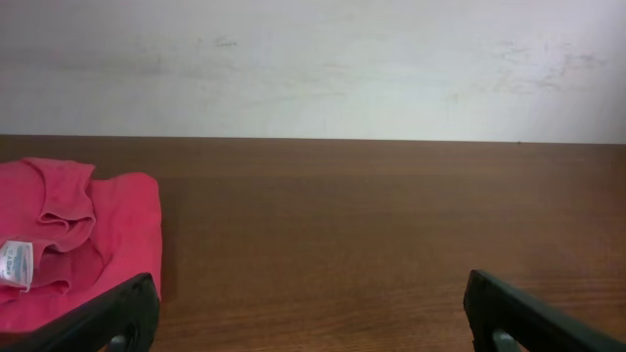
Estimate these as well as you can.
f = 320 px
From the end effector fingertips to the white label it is 289 mm.
